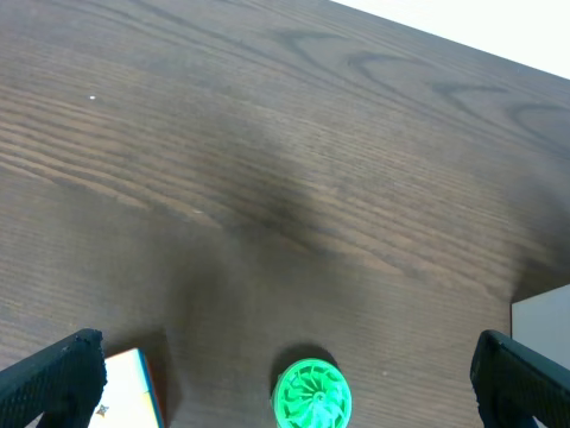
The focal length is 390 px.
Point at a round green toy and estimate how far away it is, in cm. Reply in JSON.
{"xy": [312, 394], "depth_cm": 25.1}
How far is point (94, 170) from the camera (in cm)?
31.9
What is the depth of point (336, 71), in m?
0.43
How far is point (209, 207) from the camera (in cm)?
32.6
